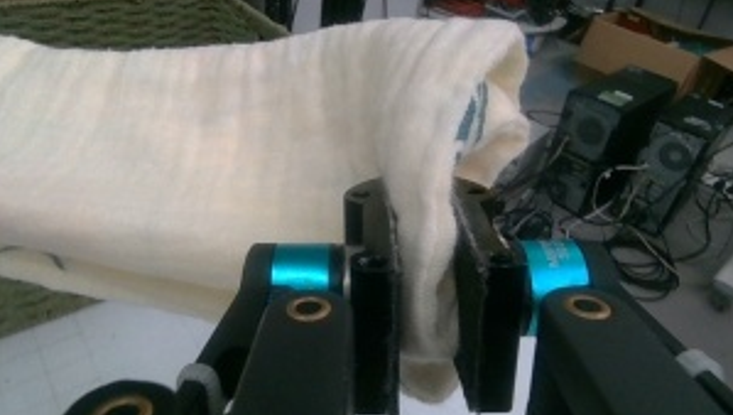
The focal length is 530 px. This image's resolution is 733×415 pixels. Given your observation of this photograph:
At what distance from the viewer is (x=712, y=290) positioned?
145.8 cm

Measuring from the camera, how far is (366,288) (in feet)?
0.252

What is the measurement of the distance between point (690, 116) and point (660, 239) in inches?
14.56

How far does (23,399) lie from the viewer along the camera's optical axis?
29.2cm

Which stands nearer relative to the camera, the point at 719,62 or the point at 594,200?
the point at 594,200

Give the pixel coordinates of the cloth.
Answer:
(145, 180)

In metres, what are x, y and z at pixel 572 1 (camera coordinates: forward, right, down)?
(3.112, 1.202, -1.204)

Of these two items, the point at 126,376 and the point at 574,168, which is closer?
the point at 126,376

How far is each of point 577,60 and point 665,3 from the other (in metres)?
0.828

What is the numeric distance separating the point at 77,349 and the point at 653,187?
5.238 ft

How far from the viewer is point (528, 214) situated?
5.235 ft

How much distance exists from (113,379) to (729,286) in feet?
5.001

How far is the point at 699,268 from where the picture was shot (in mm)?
1537

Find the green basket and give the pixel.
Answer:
(87, 15)

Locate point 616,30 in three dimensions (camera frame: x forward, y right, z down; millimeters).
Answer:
(2361, 1107, -783)

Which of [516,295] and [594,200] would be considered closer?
[516,295]

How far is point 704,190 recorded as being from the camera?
6.155 feet

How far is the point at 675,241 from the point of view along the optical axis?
5.370 feet

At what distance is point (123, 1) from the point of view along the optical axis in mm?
500
